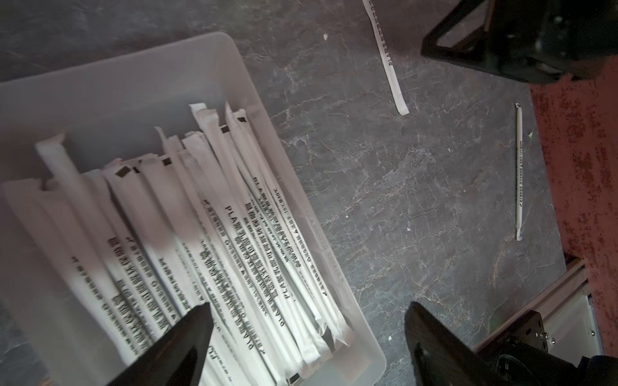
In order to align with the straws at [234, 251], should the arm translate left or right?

left

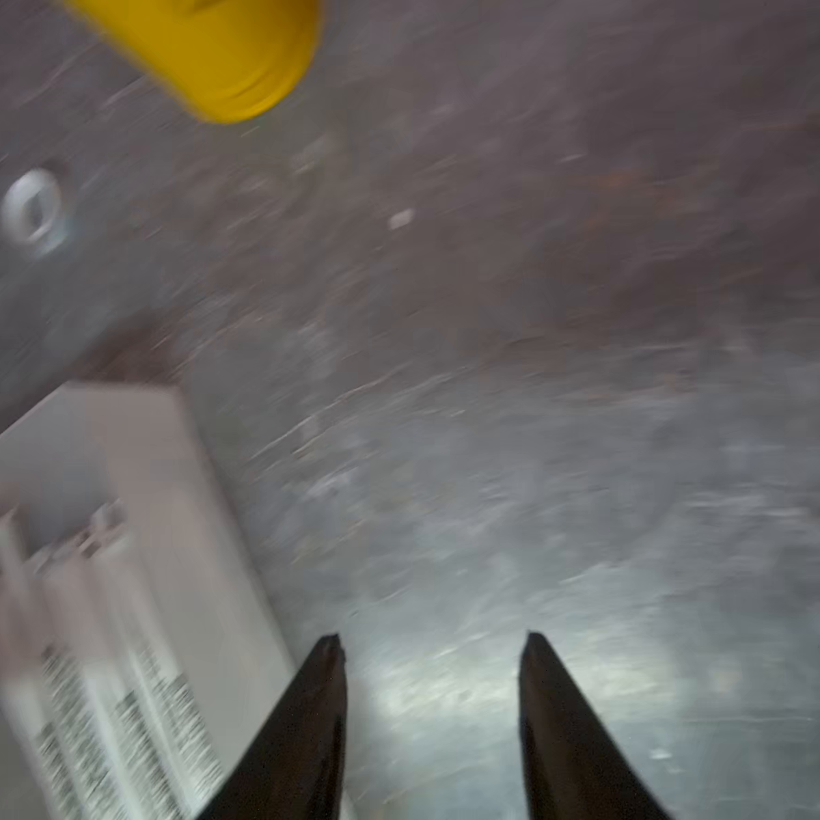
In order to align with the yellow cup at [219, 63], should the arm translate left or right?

left

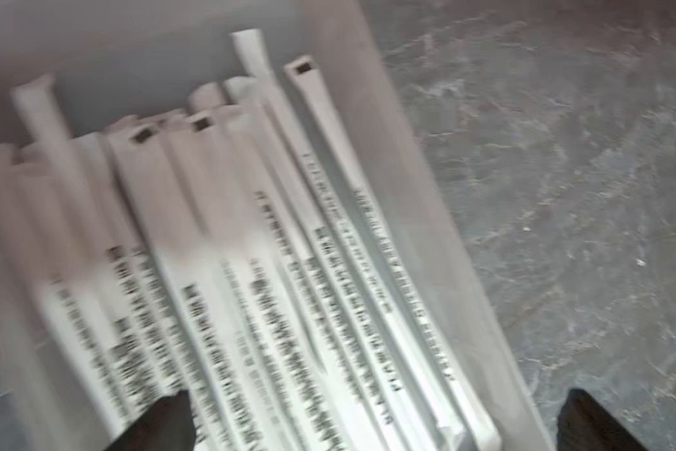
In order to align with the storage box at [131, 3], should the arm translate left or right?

left

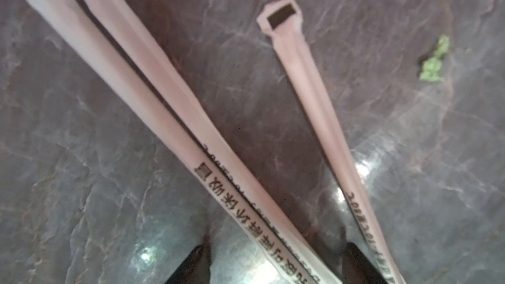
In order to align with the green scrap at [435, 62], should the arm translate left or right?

right

